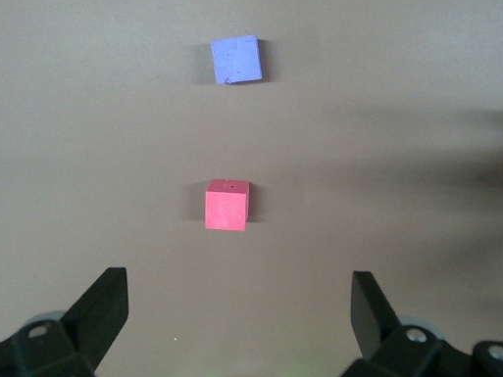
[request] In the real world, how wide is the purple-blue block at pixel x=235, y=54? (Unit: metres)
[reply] 0.061
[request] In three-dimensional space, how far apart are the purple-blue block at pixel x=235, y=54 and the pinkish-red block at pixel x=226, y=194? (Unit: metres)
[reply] 0.199
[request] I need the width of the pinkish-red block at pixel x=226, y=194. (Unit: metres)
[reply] 0.063
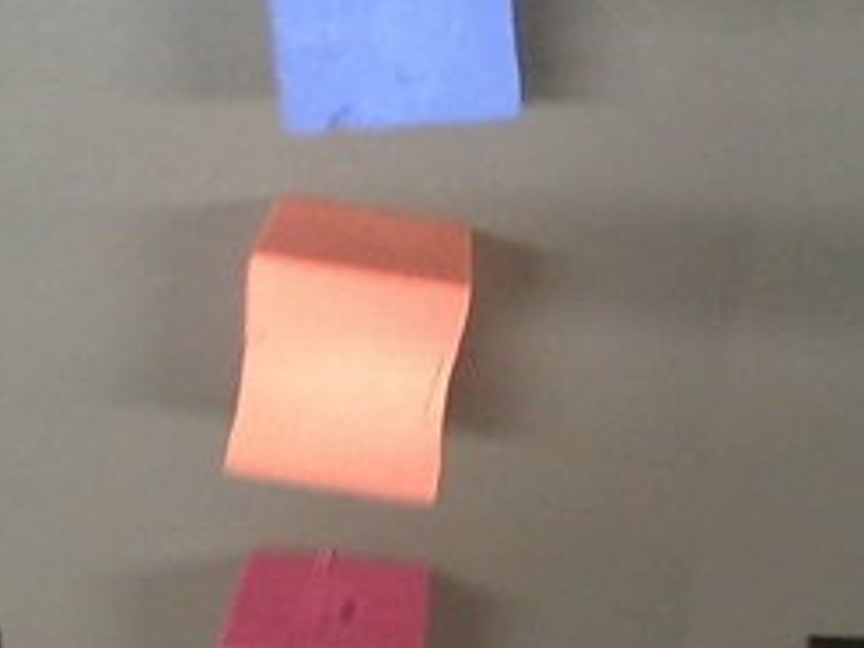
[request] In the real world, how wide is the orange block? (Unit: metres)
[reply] 0.057
